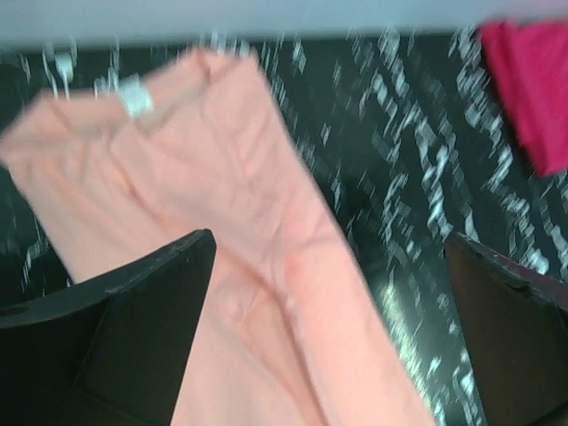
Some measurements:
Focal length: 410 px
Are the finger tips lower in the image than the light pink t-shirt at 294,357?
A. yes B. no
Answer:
B
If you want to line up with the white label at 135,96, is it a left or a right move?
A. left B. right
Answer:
A
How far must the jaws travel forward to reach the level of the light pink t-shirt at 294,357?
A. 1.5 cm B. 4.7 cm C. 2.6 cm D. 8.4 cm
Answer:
B
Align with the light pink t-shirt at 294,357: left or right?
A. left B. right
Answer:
A
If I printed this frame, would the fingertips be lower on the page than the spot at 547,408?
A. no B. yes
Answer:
A
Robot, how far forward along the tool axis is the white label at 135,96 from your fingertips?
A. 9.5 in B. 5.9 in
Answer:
A
